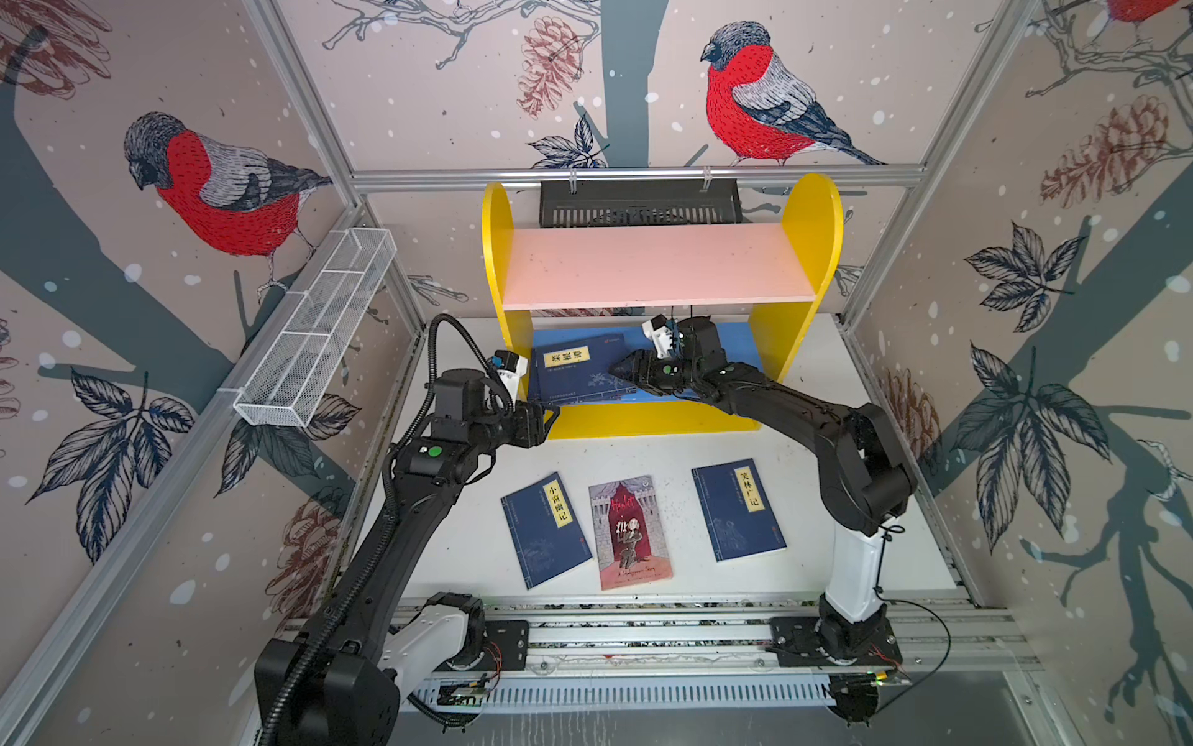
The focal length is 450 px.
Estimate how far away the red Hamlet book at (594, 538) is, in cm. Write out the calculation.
Actual span ≈ 19.4 cm
Edge pixels: (587, 485), (600, 590)
Span in the image = √((600 − 587)² + (590 − 485)²) = 106 px
Depth = focal length × actual span / span in the image = 450 × 19.4 / 106 = 82.4 cm
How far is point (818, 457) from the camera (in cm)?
53.8
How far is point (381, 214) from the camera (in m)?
1.014
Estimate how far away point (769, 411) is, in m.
0.624
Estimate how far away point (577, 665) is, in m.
0.727
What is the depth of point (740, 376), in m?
0.706
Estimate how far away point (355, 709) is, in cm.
37.0
